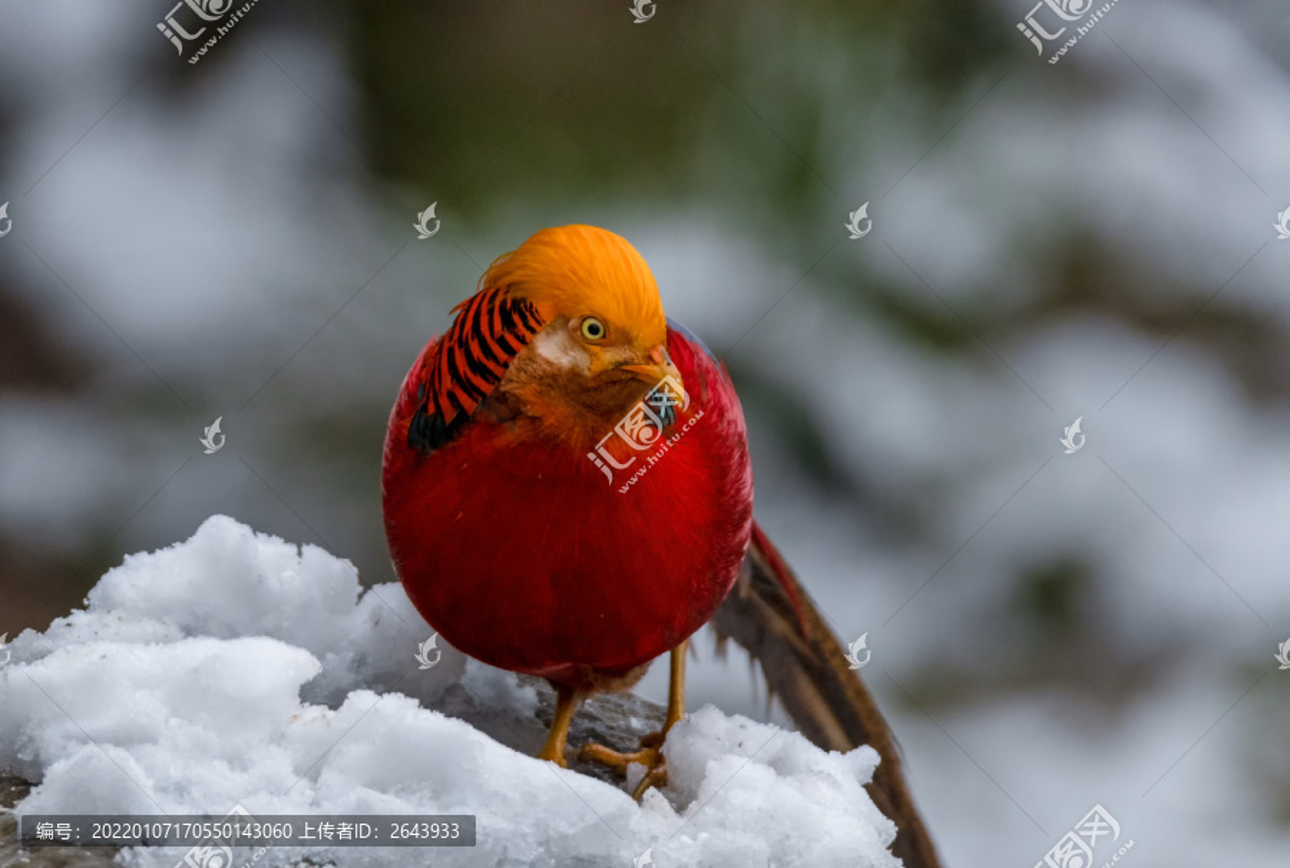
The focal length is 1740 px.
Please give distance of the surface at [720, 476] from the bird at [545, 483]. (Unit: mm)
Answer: 90 millimetres
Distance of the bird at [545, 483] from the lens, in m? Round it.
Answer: 0.68 metres
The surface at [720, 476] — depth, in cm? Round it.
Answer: 73 centimetres
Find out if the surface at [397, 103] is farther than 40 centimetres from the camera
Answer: Yes
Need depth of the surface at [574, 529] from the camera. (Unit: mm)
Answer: 687 millimetres
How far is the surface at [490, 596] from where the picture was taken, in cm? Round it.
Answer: 71 centimetres
